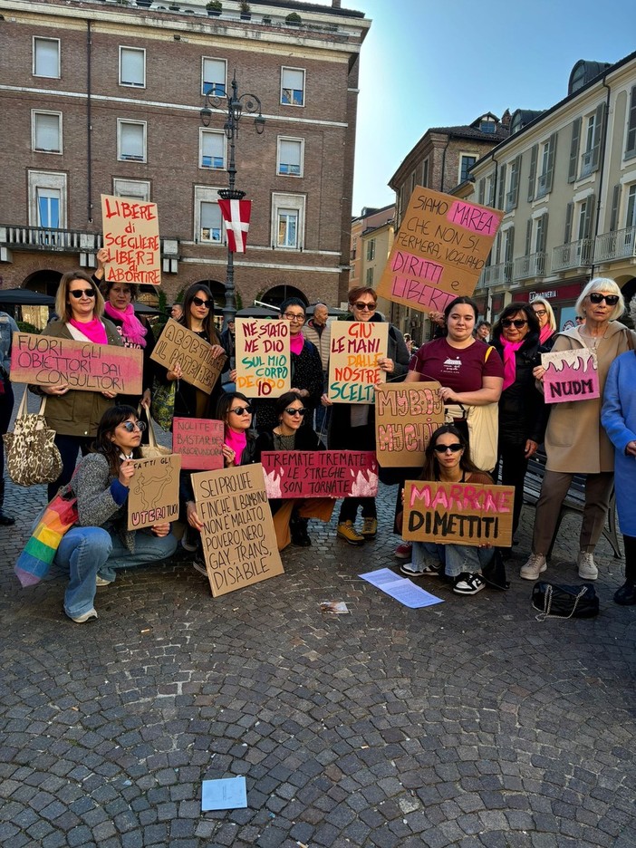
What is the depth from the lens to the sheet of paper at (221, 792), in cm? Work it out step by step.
Edges: (201, 794), (246, 794)
Physical span parallel to the image plane ≈ 18.0 cm
Apparent span = 246 − 201 = 45 px
Focal length ≈ 610 px
Depth = focal length × physical span ÷ apparent span = 610 × 18.0 ÷ 45 = 244.0 cm
